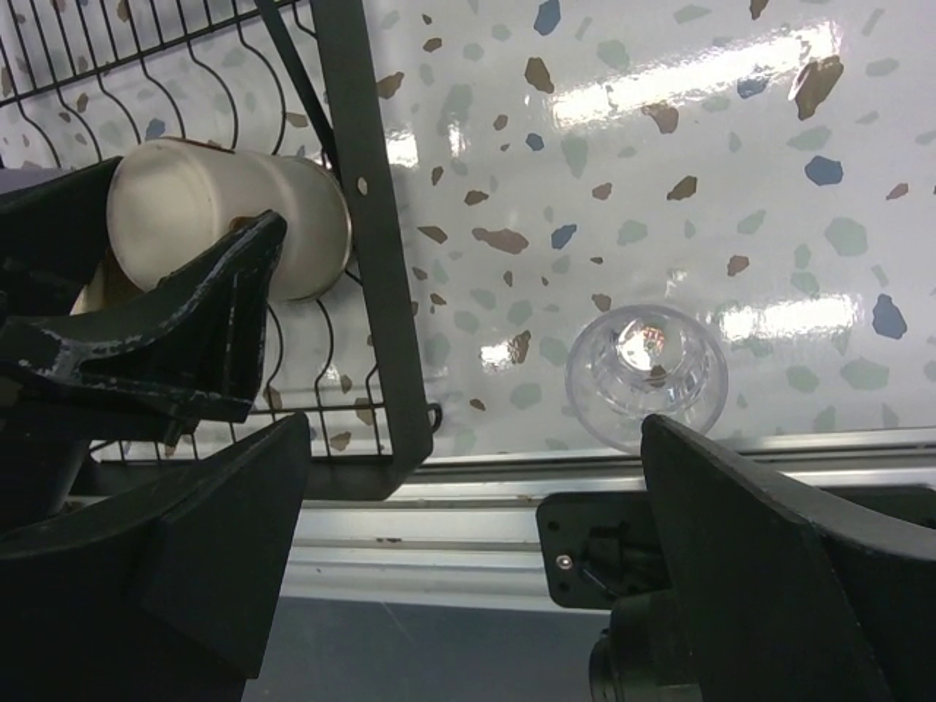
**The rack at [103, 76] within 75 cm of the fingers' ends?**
Yes.

